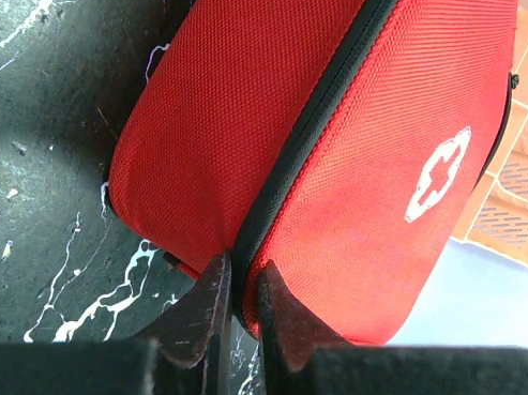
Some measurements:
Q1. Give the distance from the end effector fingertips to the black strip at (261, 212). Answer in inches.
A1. 1.1

